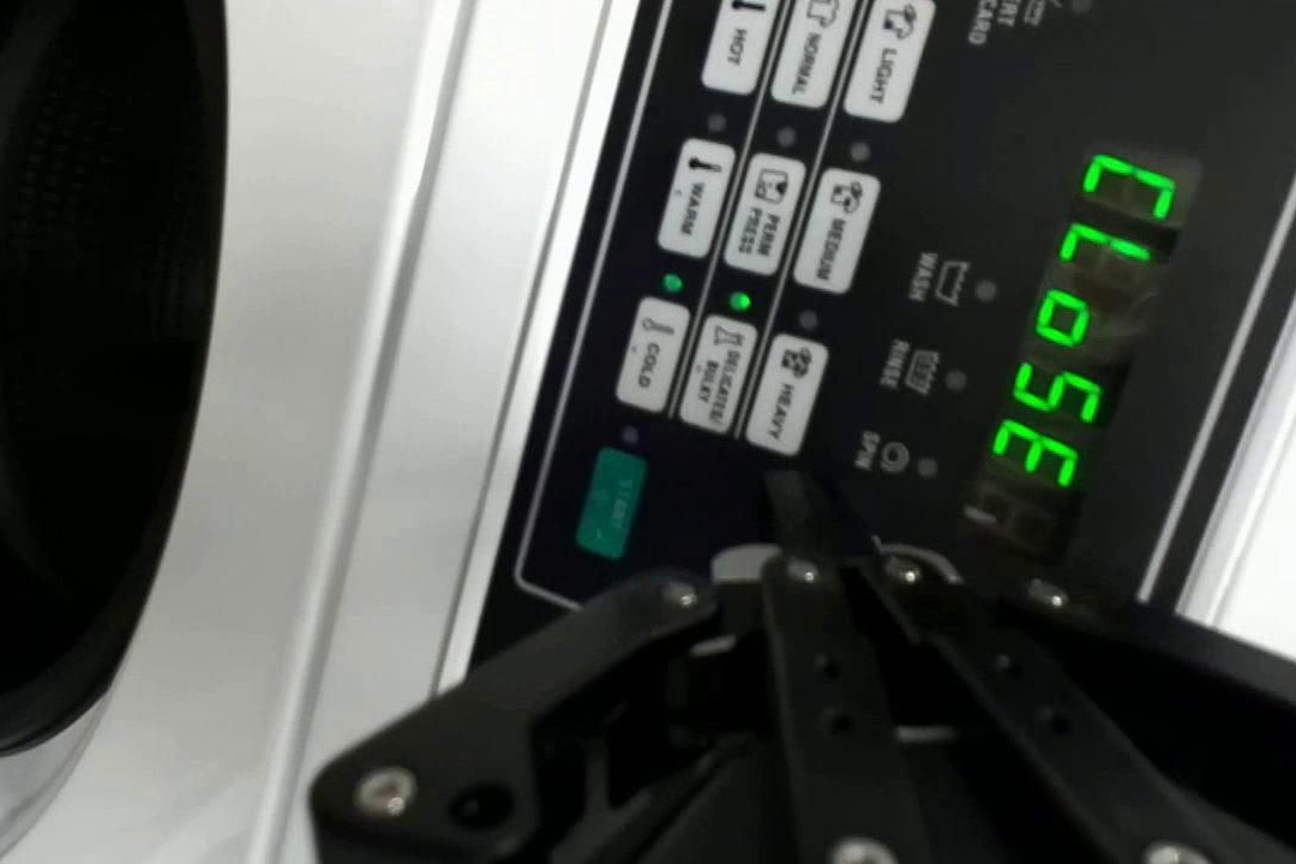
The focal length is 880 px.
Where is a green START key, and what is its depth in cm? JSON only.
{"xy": [610, 503], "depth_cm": 19.6}
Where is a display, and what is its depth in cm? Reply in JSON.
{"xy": [1077, 325], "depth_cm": 16.3}
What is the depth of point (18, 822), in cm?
31.7
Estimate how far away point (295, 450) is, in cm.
23.5
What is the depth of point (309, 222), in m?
0.23
